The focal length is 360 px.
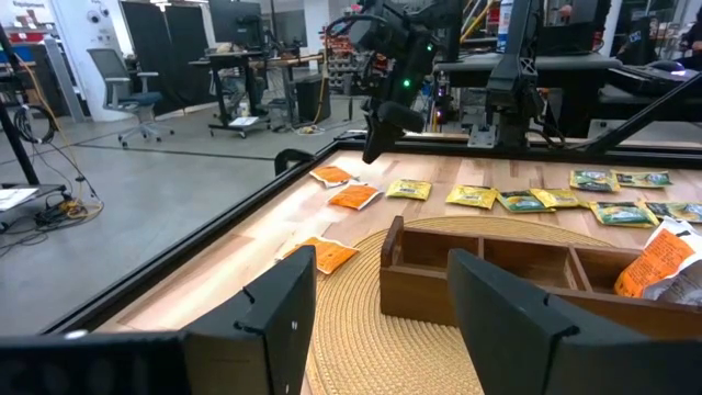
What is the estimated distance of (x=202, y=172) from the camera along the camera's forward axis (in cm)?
302.8

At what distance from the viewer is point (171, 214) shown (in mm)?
2362

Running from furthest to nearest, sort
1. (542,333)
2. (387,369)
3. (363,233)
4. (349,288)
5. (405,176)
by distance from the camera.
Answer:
(405,176), (363,233), (349,288), (387,369), (542,333)

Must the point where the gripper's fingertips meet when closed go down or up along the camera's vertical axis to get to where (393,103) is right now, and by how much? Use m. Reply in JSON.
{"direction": "up", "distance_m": 0.154}

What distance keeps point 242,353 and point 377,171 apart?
620 millimetres

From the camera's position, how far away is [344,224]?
1.592 ft

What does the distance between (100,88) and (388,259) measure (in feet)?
17.209

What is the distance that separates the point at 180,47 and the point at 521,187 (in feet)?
16.088

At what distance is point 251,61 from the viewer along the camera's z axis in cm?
391.7

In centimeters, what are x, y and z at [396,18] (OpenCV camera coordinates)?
(5.7, -24.5, 47.5)

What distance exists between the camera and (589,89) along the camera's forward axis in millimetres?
940

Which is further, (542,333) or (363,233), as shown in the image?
(363,233)

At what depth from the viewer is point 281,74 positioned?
424.5cm

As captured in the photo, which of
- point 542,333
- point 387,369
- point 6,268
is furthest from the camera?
point 6,268

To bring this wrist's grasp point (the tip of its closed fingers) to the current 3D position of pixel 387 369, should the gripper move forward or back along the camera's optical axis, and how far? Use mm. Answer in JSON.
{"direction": "forward", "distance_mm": 157}

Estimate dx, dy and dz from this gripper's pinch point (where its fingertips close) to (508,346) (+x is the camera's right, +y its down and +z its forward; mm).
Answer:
(23, 12, -35)

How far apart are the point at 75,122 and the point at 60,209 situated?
292.5 cm

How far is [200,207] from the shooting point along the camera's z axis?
2437 mm

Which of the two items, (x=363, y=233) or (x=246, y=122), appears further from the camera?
(x=246, y=122)

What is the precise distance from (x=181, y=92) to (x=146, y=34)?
729mm

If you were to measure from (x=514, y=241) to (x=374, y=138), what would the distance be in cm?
25.7

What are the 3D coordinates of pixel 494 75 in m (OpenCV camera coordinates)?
(0.254, -0.227, 0.641)

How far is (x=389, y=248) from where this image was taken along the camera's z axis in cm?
31.2

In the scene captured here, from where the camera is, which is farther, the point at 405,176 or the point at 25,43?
the point at 25,43

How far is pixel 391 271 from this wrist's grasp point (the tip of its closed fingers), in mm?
198

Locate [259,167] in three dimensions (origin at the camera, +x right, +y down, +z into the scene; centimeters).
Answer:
(-81.9, -28.6, 307.7)

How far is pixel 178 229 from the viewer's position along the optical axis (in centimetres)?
216.4
